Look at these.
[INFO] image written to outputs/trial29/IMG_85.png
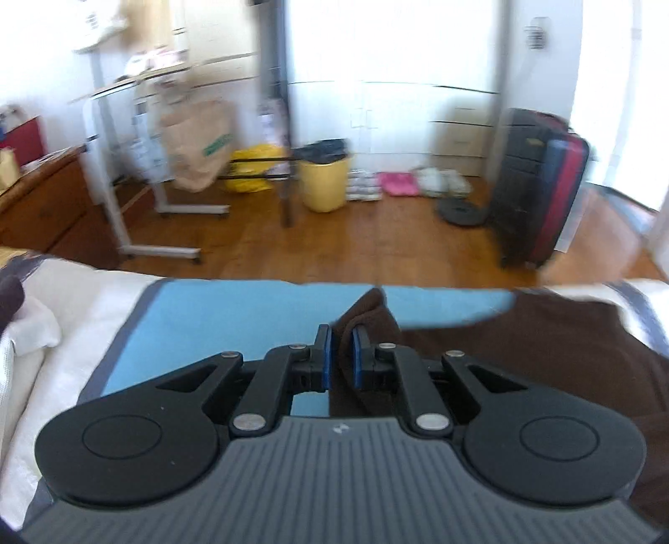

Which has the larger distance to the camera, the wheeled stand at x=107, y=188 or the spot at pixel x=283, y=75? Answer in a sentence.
That would be the spot at pixel x=283, y=75.

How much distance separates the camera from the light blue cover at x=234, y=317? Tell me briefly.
Roughly 32.9 centimeters.

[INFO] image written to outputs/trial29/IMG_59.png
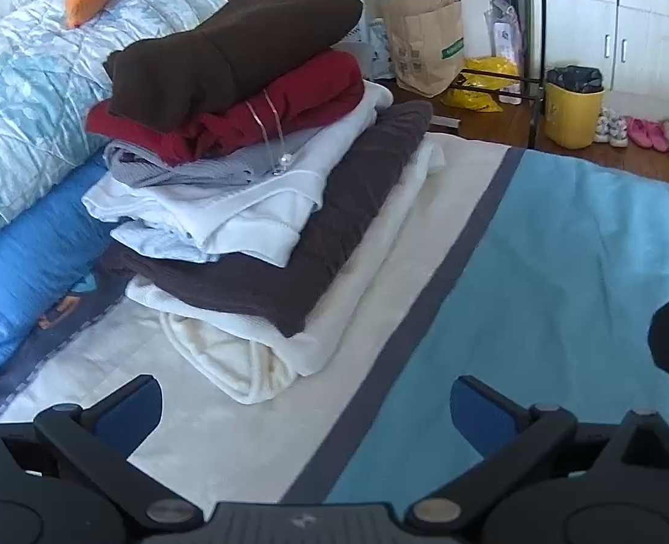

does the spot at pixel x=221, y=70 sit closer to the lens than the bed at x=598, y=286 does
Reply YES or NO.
YES

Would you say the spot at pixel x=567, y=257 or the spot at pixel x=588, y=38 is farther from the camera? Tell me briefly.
Looks like the spot at pixel x=588, y=38.

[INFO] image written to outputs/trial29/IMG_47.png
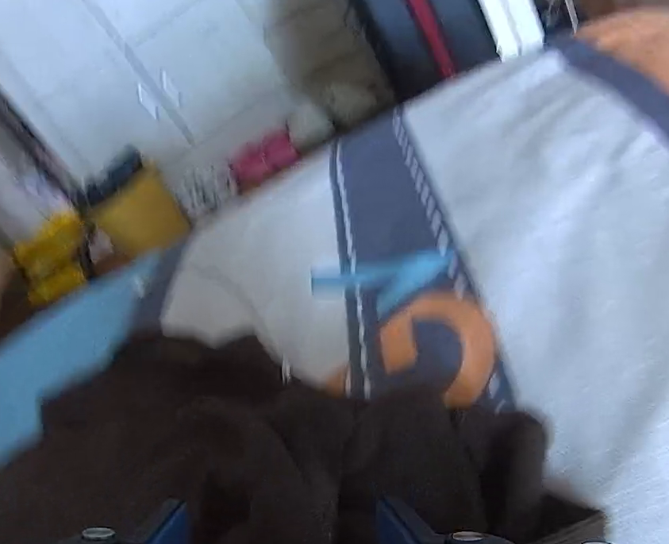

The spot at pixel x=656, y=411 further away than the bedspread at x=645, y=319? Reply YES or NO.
NO

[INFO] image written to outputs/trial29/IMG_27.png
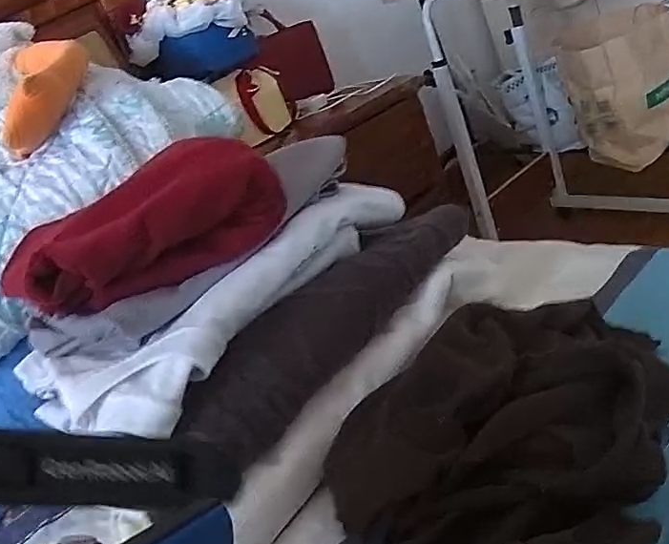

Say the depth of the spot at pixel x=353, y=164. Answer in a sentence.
Its depth is about 138.9 centimeters.

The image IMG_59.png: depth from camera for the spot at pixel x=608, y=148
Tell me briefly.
Maybe 146.1 centimeters.

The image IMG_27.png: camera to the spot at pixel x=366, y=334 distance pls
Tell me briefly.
About 59.0 centimeters from the camera.

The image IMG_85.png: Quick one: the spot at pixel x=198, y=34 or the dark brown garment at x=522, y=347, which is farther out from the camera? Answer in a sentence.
It would be the spot at pixel x=198, y=34.

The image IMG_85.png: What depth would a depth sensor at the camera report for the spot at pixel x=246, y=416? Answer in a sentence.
That's 6.2 centimeters.

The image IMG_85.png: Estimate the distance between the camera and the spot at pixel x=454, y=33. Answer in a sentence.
It's roughly 113.9 centimeters from the lens.

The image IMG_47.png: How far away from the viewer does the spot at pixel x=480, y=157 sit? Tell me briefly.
Close to 33.2 centimeters.

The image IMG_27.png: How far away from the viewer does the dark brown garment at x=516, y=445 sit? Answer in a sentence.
The depth is 42.0 centimeters.

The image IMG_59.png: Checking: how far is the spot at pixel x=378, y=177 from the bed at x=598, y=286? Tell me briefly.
Just about 27.5 centimeters.

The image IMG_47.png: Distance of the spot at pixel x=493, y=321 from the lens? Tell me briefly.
Maybe 23.0 centimeters.

